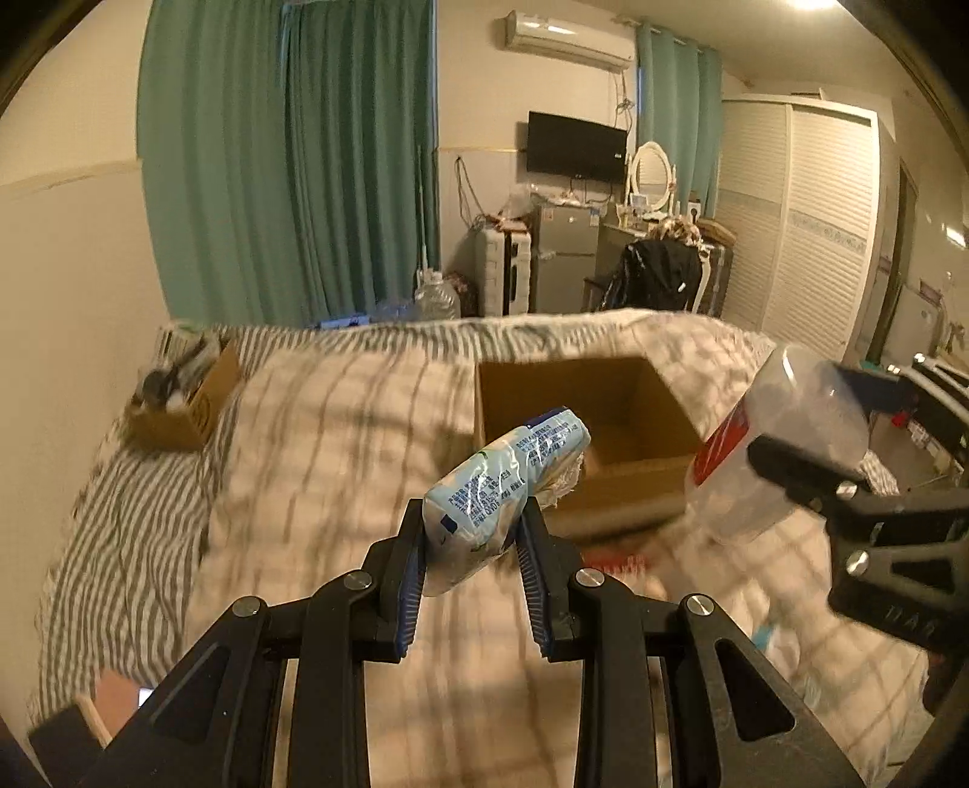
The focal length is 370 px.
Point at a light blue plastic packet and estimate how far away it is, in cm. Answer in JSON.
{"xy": [472, 510], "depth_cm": 9.4}
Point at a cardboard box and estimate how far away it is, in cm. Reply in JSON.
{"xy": [644, 444], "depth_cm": 43.2}
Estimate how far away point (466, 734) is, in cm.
14.5
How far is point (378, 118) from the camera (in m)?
1.690
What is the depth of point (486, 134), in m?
1.861
